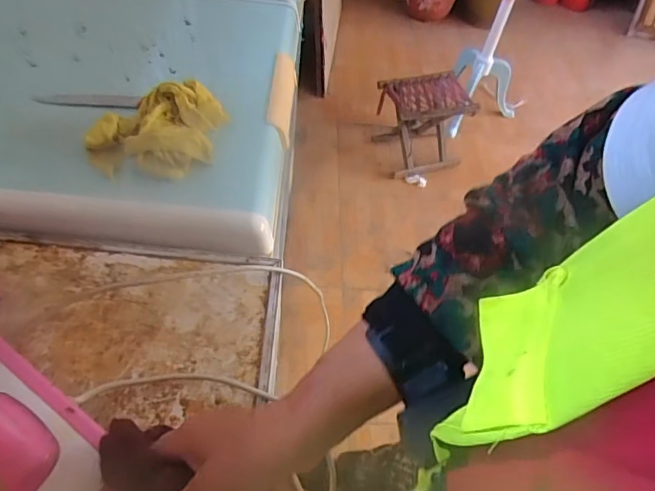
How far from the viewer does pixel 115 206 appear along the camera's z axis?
0.563 m

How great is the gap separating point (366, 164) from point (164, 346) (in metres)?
1.608

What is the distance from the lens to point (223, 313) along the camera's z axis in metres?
0.528

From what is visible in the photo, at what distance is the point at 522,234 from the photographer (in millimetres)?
296

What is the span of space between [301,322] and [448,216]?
810 millimetres

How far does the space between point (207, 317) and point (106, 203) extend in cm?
17.8

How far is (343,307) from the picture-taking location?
1.530m

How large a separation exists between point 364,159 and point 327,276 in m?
0.650

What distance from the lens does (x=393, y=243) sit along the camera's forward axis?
5.730ft

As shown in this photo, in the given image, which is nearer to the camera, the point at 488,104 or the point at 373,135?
the point at 373,135

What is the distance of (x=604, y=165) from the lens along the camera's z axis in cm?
24.6

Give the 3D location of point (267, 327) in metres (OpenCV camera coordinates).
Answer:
(-0.061, 0.085, 0.520)

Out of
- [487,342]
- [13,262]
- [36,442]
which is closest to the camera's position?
[487,342]

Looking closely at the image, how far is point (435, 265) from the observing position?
316 mm

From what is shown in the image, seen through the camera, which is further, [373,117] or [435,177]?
[373,117]

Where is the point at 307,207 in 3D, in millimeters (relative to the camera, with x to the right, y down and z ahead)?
(-70, -133, 1747)

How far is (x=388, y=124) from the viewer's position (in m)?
2.247

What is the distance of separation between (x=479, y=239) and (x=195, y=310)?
0.322 metres

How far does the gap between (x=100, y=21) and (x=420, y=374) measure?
2.529ft

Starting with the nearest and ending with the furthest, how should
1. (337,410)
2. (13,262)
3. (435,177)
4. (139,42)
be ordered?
(337,410)
(13,262)
(139,42)
(435,177)

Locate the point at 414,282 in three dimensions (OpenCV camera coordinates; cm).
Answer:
(5.4, 2.3, 31.4)

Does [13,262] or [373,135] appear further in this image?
[373,135]

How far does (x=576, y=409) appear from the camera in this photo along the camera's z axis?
185mm
